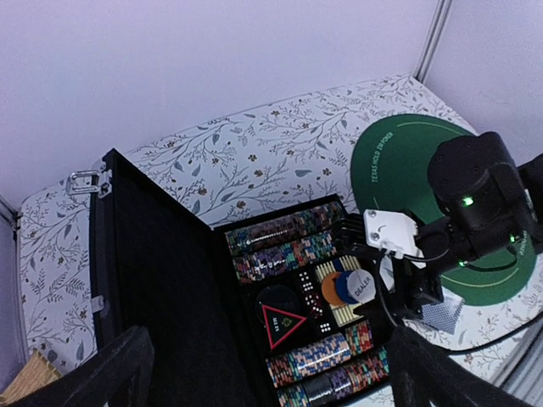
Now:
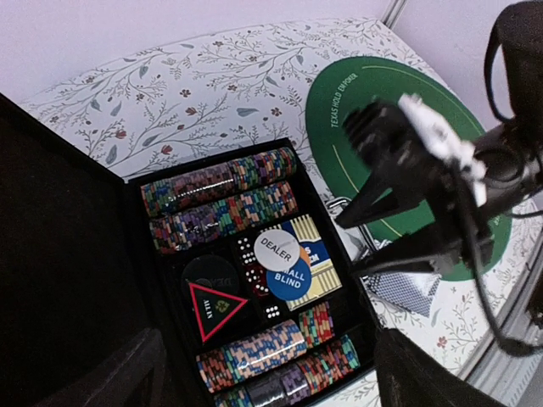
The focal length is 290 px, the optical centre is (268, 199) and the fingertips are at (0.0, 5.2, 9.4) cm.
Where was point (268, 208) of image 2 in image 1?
[322, 249]
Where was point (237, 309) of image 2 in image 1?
[298, 325]
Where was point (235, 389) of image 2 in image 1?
[294, 385]
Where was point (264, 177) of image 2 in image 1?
[319, 225]
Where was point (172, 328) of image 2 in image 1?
[248, 337]
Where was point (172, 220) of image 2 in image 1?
[250, 258]
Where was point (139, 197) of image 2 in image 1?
[224, 241]
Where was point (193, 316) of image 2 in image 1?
[264, 329]
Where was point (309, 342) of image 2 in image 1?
[352, 350]
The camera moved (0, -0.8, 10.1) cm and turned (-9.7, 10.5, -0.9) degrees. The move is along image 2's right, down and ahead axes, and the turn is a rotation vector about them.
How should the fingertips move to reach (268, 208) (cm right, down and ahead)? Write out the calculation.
Same point in image 1: (322, 249)
Lens distortion: small
Corrected for the turn = (322, 249) rotated by (9.7, -10.5, 0.9) degrees = (267, 199)
Disparity in y = 199 - 208 = -9 px, too small to triangulate
Estimated depth ~ 30.9 cm
Right of the camera = (x - centre x) * depth / focal length = (268 - 268) * 30.9 / 290 = 0.0 cm
Down from the camera = (y - centre y) * depth / focal length = (208 - 199) * 30.9 / 290 = 1.0 cm
From the fingertips = (right, down, depth) - fingertips = (0.0, 1.0, 30.9) - (0.0, 5.2, 9.4) = (0.0, -4.2, 21.5) cm
Between the fingers? no
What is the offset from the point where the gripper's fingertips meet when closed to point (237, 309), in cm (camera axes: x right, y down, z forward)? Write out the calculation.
Same point in image 1: (298, 325)
Lens distortion: too large to triangulate
Estimated depth ~ 27.2 cm
Right of the camera ~ -3.1 cm
Down from the camera ~ 10.9 cm
From the fingertips = (right, down, depth) - fingertips = (-3.1, 10.9, 27.2) - (0.0, 5.2, 9.4) = (-3.1, 5.7, 17.8) cm
Between the fingers? no
